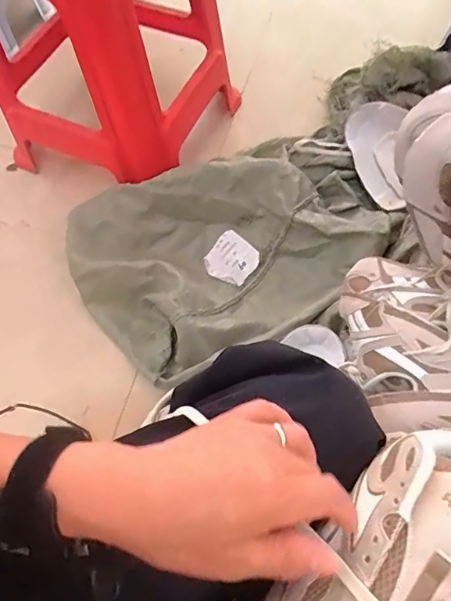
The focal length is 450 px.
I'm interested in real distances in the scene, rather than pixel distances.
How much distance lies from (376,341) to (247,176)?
1.466 ft

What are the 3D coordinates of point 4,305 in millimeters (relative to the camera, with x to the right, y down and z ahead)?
(-425, 9, 863)

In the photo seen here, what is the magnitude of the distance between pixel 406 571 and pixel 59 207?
100.1 centimetres

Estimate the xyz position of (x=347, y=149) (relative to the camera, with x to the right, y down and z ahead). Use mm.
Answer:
(239, -295, 878)

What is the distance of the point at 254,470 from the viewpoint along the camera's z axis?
235 mm

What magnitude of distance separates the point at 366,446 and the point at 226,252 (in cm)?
56.9

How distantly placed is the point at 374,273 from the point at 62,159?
0.699 m

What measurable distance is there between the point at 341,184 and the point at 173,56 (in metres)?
0.607

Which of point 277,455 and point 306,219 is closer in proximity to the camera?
point 277,455

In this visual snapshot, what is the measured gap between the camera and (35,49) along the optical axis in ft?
2.989

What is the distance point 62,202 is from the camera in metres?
1.037

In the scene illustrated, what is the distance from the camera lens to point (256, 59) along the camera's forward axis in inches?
41.90

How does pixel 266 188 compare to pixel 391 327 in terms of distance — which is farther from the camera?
pixel 266 188

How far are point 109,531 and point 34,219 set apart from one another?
98.0 cm

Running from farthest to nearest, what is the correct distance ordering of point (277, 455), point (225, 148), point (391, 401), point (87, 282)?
point (225, 148), point (87, 282), point (391, 401), point (277, 455)

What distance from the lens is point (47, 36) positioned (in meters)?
0.934

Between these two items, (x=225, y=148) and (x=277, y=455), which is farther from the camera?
(x=225, y=148)

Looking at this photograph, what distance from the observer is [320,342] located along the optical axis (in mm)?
678

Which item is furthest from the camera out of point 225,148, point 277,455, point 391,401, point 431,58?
point 225,148

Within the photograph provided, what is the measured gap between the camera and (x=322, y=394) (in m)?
0.321

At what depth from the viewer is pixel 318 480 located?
9.93 inches

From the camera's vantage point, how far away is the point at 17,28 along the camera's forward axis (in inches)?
47.95

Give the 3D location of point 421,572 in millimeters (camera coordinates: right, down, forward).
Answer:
(111, 155, 255)
